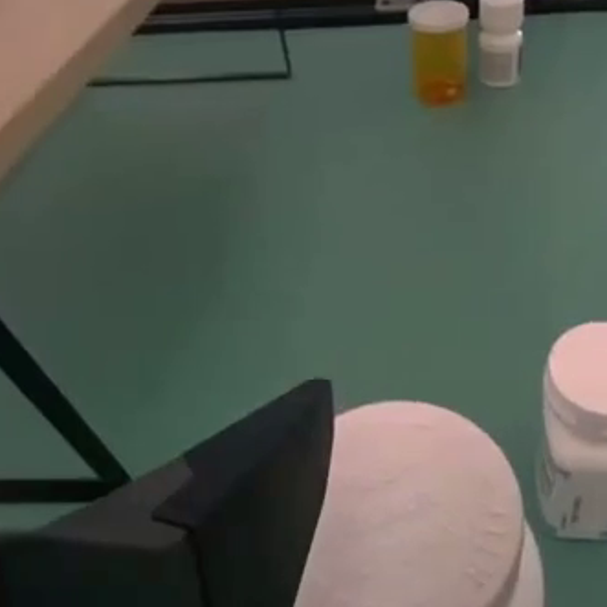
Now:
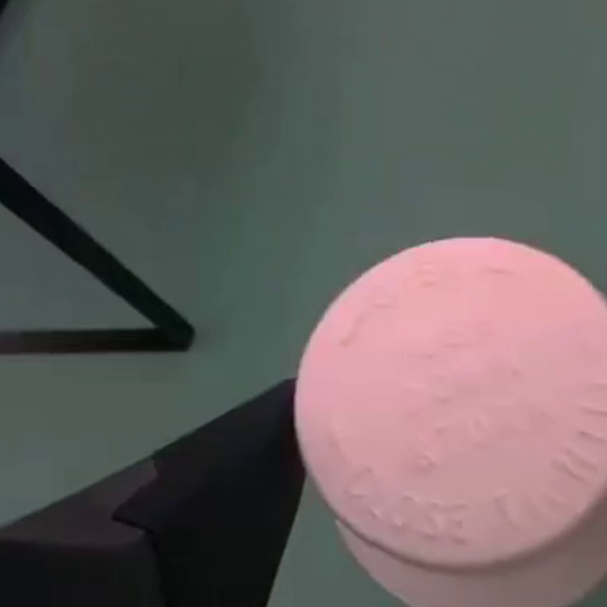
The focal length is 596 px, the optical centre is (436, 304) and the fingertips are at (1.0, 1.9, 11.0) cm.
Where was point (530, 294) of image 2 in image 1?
[442, 445]
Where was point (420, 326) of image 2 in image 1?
[358, 468]
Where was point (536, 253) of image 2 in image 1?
[451, 415]
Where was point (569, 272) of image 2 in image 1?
[470, 429]
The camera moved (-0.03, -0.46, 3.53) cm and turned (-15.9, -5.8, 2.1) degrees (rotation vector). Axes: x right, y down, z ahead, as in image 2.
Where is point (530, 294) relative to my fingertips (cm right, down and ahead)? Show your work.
Match in image 1: (442, 445)
Lens distortion: small
Corrected for the turn = (442, 445) rotated by (15.9, 5.8, -2.1) degrees = (504, 276)
Disparity in x = 504 - 530 = -26 px
Pixels from centre = 504 - 436 = 68 px
Depth = (focal length × move right - pixels from centre × move ahead) / disparity = (596 × (-0.03) - 68 × 3.53) / (-26) = (-17.88 - 240.04) / (-26) = -257.92 / (-26) = 9.9 cm
Right of the camera = (x - centre x) × depth / focal length = (530 - 436) × 9.9 / 596 = 1.6 cm
Down from the camera = (y - centre y) × depth / focal length = (294 - 304) × 9.9 / 596 = -0.2 cm
From the fingertips = (right, down, depth) - fingertips = (1.6, -0.2, 9.9) - (1.0, 1.9, 11.0) = (0.6, -2.1, -1.1) cm
Is that point where the fingertips would close? no
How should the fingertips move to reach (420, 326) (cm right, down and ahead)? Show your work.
Match in image 1: (358, 468)
Lens distortion: small
Corrected for the turn = (358, 468) rotated by (15.9, 5.8, -2.1) degrees = (424, 299)
Disparity in y = 299 - 326 = -27 px
Pixels from centre = 299 - 304 = -5 px
Depth = (focal length × move down - pixels from centre × move ahead) / disparity = (596 × (-0.46) - (-5) × 3.53) / (-27) = (-274.16 - (-17.65)) / (-27) = -256.51 / (-27) = 9.5 cm
Right of the camera = (x - centre x) × depth / focal length = (420 - 436) × 9.5 / 596 = -0.3 cm
Down from the camera = (y - centre y) × depth / focal length = (326 - 304) × 9.5 / 596 = 0.4 cm
From the fingertips = (right, down, depth) - fingertips = (-0.3, 0.4, 9.5) - (1.0, 1.9, 11.0) = (-1.3, -1.5, -1.5) cm
Is that point where the fingertips would close? no
